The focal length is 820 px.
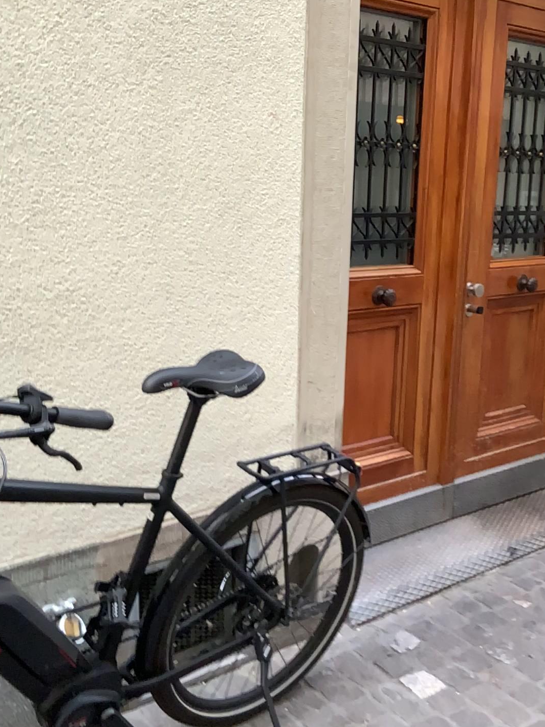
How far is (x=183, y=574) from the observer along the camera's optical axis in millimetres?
1997

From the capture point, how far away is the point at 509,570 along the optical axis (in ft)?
10.1

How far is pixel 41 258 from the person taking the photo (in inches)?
74.5

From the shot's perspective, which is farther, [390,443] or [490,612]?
[390,443]

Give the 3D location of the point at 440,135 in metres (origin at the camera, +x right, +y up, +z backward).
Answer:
(0.62, 0.83, -2.99)

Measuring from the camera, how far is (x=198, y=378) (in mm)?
1706

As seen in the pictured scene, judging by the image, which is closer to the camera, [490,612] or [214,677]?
[214,677]

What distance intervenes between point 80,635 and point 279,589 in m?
0.66

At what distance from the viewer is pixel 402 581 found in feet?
9.44

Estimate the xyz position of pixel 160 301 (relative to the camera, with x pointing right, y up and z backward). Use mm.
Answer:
(-284, 158, -2104)

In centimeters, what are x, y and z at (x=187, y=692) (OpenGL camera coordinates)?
(-22, -84, -213)

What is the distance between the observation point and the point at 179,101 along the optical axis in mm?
2024

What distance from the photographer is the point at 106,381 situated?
2.06m

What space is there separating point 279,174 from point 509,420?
1.86 meters

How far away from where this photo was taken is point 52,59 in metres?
1.82

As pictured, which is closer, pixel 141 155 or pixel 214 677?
pixel 141 155

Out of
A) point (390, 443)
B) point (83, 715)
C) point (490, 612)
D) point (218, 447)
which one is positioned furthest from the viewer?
point (390, 443)

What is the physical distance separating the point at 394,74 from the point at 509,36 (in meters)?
0.62

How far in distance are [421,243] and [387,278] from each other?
203 mm

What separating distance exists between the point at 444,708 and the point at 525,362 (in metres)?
1.75

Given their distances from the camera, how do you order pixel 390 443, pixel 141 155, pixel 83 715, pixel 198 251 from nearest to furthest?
pixel 83 715 → pixel 141 155 → pixel 198 251 → pixel 390 443

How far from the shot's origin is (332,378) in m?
2.51

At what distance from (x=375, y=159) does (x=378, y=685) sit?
1724mm
